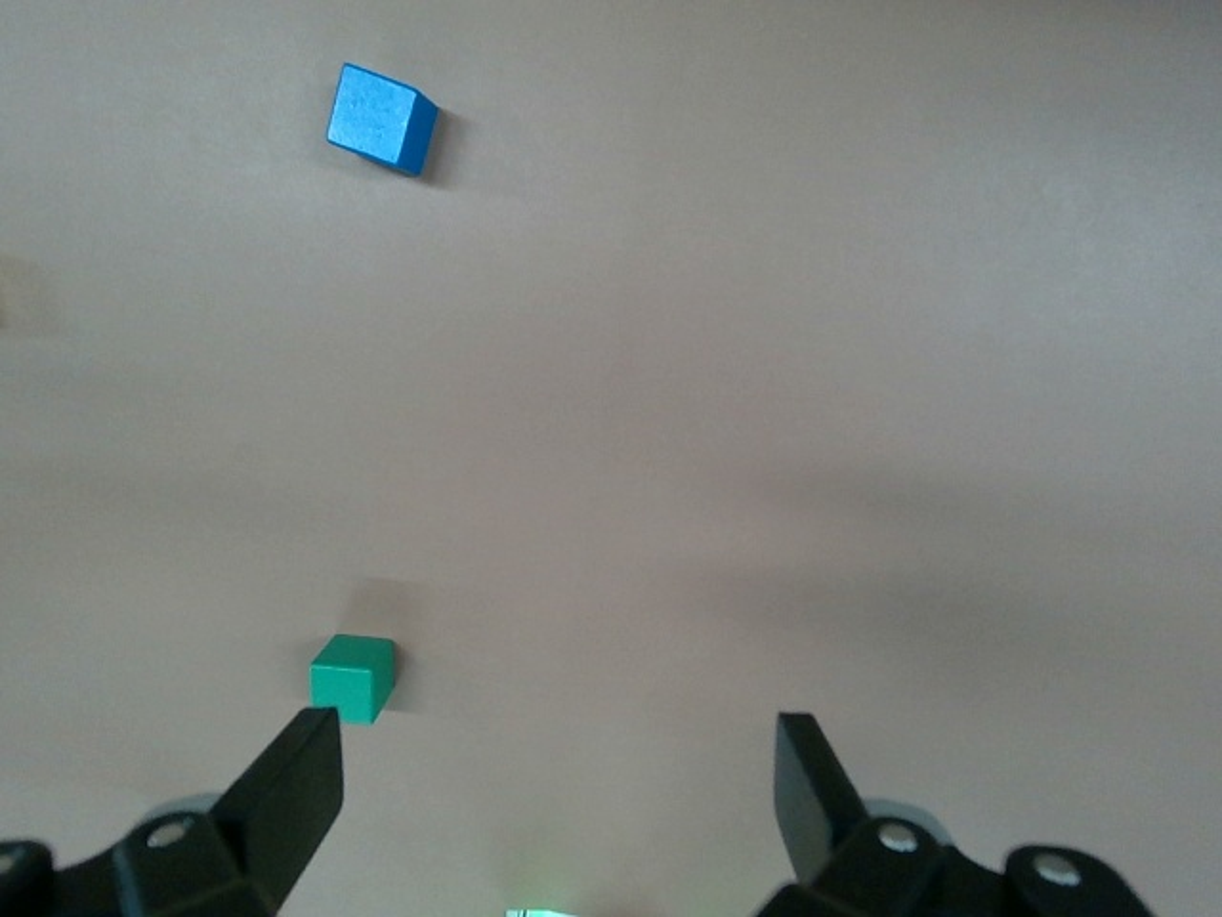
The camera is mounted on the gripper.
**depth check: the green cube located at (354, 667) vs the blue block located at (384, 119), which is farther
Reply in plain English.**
Seen from the camera, of the green cube located at (354, 667) and the blue block located at (384, 119) the further one is the green cube.

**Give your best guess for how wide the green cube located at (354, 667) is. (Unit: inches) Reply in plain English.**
From the image, the width of the green cube located at (354, 667) is estimated at 2.5 inches.

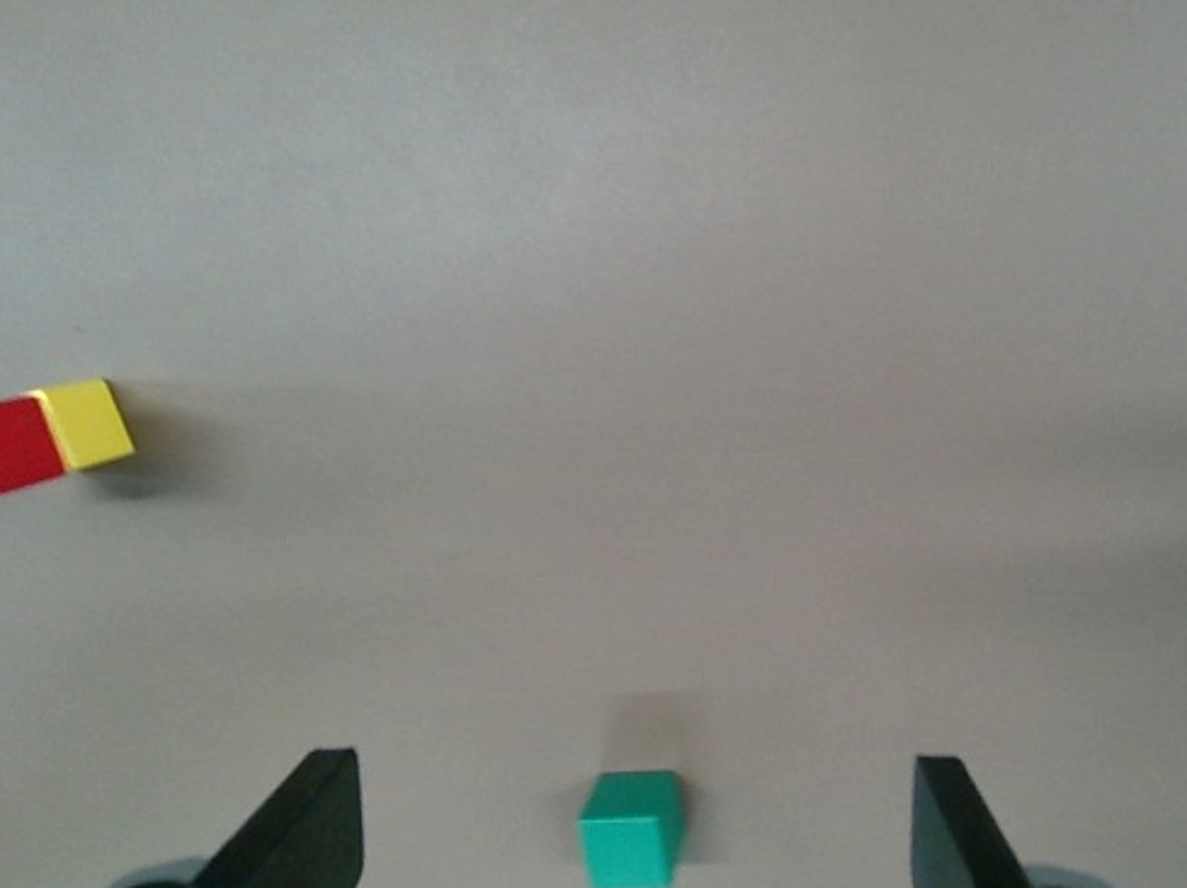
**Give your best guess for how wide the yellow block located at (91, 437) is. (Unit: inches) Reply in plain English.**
From the image, the width of the yellow block located at (91, 437) is estimated at 1.6 inches.

